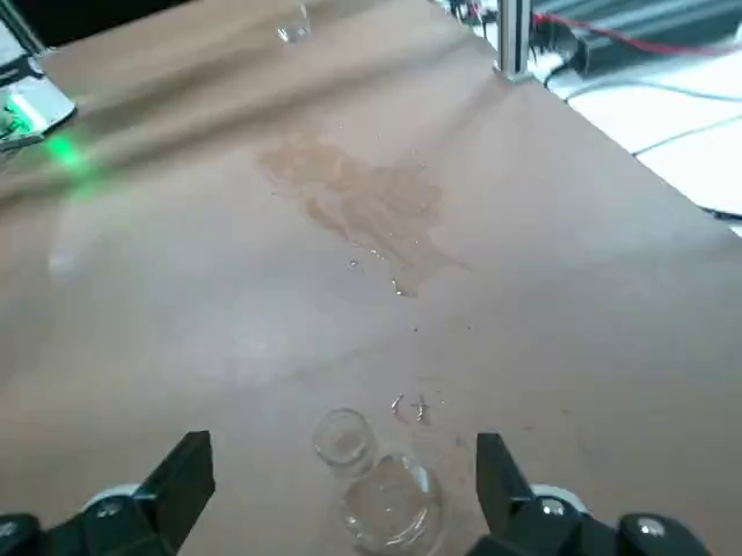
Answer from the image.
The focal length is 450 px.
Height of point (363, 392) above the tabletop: 0.0cm.
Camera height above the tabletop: 40.7cm.
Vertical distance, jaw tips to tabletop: 25.8cm.
